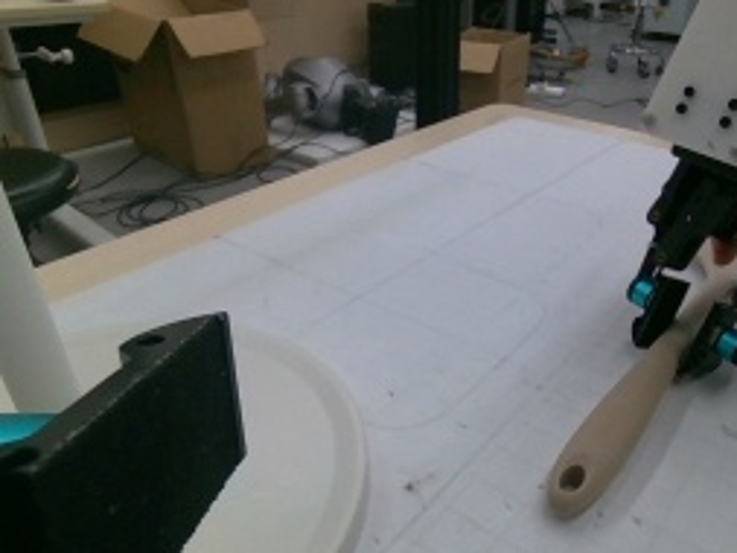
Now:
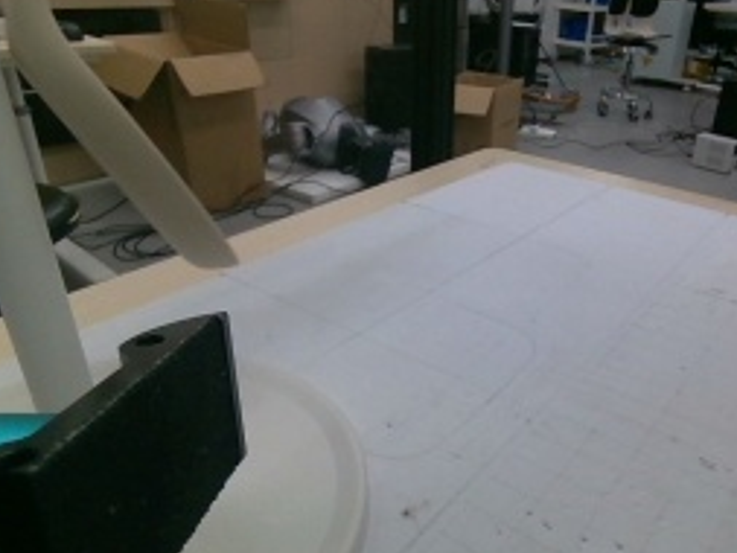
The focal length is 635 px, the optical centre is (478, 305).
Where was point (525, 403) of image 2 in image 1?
[535, 368]
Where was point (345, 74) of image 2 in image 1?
[347, 32]
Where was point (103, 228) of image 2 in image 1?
[106, 195]
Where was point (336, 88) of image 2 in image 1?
[338, 47]
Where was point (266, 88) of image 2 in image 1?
[267, 48]
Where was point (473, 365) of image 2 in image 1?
[480, 329]
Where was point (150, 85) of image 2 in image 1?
[147, 47]
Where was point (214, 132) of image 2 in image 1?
[215, 94]
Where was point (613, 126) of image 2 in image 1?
[623, 83]
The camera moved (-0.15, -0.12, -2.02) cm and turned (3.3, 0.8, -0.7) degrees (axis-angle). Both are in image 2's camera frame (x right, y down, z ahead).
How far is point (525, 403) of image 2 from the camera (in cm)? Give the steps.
Match in image 1: (535, 368)
Lens distortion: small
Without the rotation = (535, 368) rotated by (-3.3, -0.8, 0.7) degrees = (525, 406)
Shift in y = 406 - 403 = 3 px, too small to triangulate
Depth by eye ~ 34.1 cm
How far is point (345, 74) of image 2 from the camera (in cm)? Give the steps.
Match in image 1: (347, 32)
Lens distortion: small
Without the rotation = (347, 32) rotated by (-3.3, -0.8, 0.7) degrees = (344, 72)
Shift in y = 72 - 74 = -2 px, too small to triangulate
Depth by eye ~ 318.1 cm
